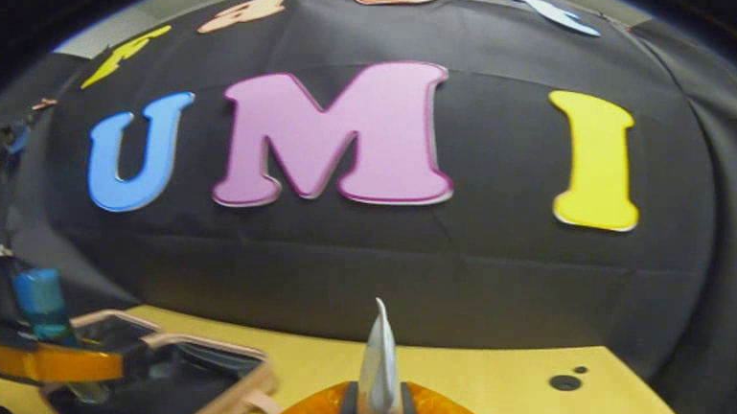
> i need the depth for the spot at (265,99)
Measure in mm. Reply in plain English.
Close to 469 mm.
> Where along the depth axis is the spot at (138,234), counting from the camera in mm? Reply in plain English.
Estimated at 528 mm.
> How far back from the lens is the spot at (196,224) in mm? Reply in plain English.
Approximately 494 mm.
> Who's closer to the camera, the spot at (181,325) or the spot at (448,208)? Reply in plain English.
The nearer one is the spot at (448,208).
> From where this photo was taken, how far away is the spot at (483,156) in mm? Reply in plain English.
418 mm from the camera.
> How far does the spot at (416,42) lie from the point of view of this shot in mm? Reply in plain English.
444 mm, roughly.
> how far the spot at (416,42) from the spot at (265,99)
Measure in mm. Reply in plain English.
About 270 mm.
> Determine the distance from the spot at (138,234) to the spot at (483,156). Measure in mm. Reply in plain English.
Somewhere around 690 mm.
